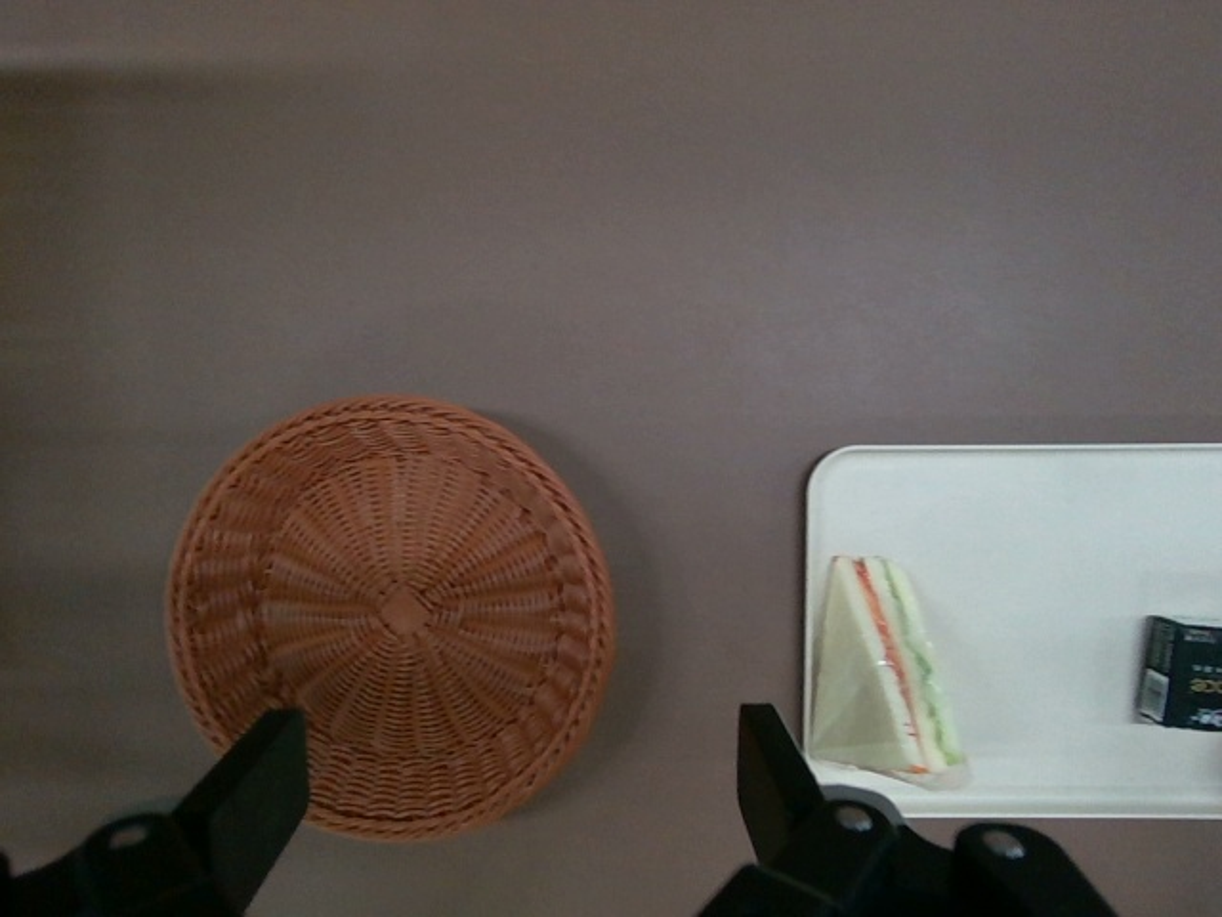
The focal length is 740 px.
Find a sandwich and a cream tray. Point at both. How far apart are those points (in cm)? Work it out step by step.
Sandwich: pixel (879, 663), depth ≈ 50.9 cm
Cream tray: pixel (1068, 516), depth ≈ 51.3 cm
Difference across the image ≈ 16.8 cm
Depth difference = 51.3 - 50.9 = 0.4 cm
Straight-line distance = √(difference across the image² + depth difference²) = √(16.8² + 0.4²) = 16.8 cm
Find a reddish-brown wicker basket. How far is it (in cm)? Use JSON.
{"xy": [394, 612], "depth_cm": 52.1}
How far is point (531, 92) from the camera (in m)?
0.510
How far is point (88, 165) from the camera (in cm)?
52.0
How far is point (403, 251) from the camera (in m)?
0.518
